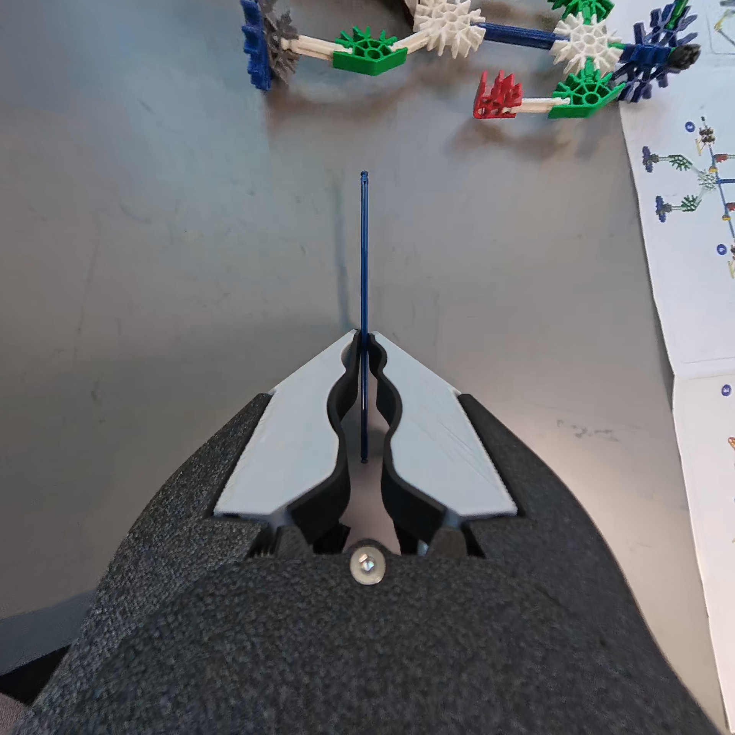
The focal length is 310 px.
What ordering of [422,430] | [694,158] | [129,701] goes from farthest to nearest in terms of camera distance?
[694,158] → [422,430] → [129,701]

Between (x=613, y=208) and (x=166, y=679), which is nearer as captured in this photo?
(x=166, y=679)

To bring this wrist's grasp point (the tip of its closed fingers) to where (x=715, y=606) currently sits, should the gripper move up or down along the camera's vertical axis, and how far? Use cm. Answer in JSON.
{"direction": "down", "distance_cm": 14.4}

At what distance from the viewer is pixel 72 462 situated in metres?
0.138

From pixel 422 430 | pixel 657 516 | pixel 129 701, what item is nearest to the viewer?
pixel 129 701

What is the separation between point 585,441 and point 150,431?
0.720 feet

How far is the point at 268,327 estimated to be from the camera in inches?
6.01

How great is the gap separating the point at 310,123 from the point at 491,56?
0.375 feet

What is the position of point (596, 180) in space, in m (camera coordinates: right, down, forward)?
(0.133, -0.108, 0.179)

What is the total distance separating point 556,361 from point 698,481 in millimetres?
105

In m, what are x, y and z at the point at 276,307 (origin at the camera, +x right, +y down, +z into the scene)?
(-0.045, -0.030, 0.154)

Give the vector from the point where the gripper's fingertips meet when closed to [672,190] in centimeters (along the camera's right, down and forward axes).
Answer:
(18.2, -9.1, 3.1)

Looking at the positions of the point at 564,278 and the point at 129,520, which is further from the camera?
the point at 564,278

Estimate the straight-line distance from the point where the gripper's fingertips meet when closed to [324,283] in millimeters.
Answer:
36

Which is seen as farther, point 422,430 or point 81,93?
point 81,93

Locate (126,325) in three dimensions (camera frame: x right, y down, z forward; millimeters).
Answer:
(-114, -20, 145)

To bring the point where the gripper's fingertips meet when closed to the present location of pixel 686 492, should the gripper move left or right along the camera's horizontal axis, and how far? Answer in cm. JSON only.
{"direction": "right", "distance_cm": 17.6}

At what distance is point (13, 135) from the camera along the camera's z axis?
0.478ft

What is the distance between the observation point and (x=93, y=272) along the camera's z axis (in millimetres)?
145

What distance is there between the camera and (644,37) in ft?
0.538

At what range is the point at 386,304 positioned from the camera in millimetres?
160

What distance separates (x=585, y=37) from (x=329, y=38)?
138 mm

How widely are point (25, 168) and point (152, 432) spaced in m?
0.139

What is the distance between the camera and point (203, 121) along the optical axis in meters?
0.156

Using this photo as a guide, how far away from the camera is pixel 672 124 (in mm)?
187

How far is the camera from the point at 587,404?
0.168m

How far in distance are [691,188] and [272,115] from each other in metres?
0.247
